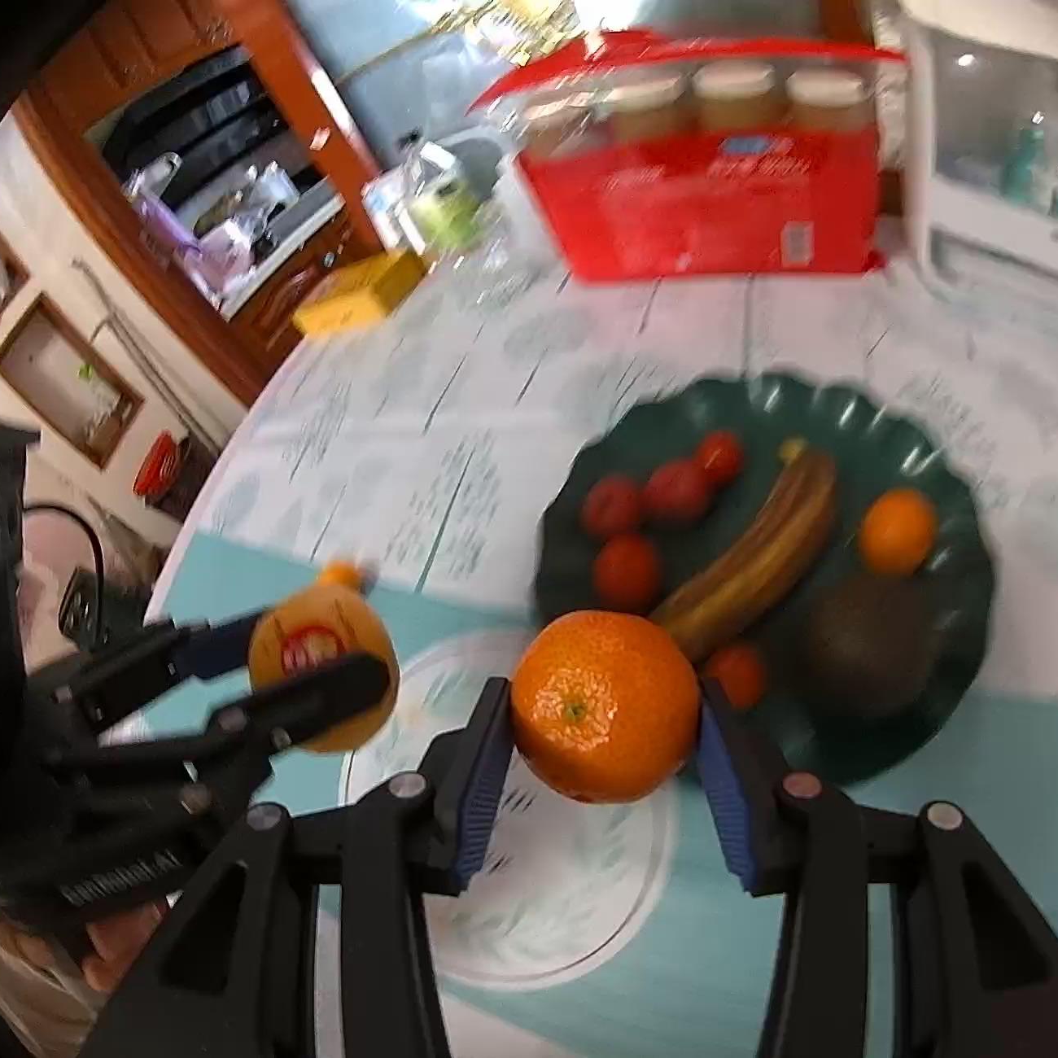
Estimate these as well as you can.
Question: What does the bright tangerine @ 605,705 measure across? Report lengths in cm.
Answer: 4.2

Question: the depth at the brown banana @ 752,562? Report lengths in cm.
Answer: 21.2

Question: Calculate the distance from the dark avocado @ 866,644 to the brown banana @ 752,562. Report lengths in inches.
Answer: 2.5

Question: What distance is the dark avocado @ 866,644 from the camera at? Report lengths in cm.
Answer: 16.9

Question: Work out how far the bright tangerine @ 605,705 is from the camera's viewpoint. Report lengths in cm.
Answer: 9.9

